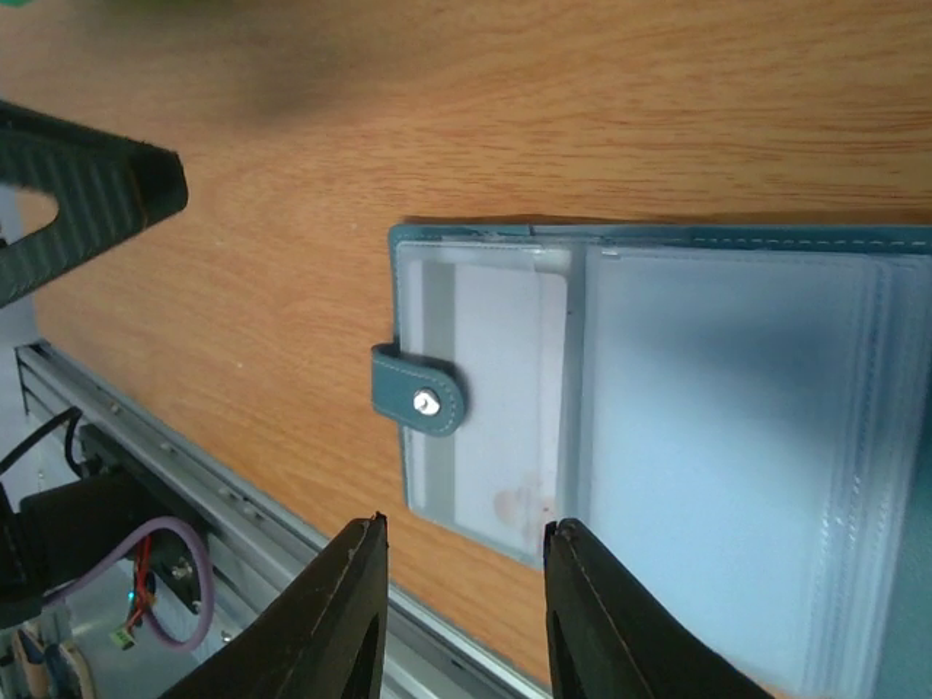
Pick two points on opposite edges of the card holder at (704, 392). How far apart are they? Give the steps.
Physical size ≈ 13.9 cm
Edges: (403, 460), (914, 463)
Size in pixels = √((914 − 403)² + (463 − 460)²) = 511 px
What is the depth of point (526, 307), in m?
0.154
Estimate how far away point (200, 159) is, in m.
0.275
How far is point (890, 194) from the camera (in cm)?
10.7
